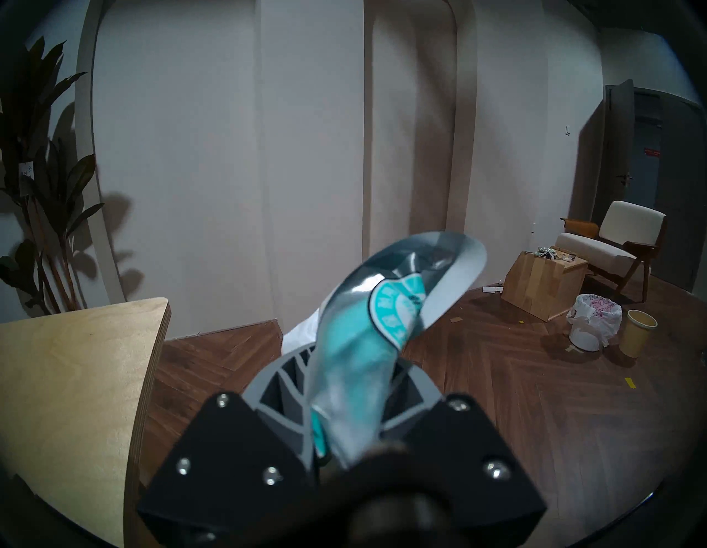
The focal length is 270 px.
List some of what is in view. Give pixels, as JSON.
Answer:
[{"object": "bigger clear-and-teal wrapper", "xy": [367, 333]}]

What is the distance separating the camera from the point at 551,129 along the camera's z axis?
220.1cm

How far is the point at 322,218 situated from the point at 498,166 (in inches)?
52.27

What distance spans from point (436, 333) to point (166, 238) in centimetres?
153.4

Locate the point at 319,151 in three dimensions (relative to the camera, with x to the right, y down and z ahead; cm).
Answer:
(-13.7, -58.2, 126.5)

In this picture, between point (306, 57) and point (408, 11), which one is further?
point (408, 11)

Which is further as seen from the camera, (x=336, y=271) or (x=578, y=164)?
(x=578, y=164)

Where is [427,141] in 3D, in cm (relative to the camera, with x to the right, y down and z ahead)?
(51.7, -85.3, 169.6)

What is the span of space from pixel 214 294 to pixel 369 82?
1478mm

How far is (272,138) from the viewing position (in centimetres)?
115.9

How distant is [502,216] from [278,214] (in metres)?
1.655

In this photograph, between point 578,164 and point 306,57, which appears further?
point 578,164

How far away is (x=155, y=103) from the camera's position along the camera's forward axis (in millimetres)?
1047

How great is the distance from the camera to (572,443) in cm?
81.0

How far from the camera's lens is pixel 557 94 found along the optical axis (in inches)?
83.23

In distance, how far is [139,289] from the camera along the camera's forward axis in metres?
1.286

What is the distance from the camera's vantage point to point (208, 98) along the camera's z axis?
113.7 centimetres

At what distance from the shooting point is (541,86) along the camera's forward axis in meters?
1.730
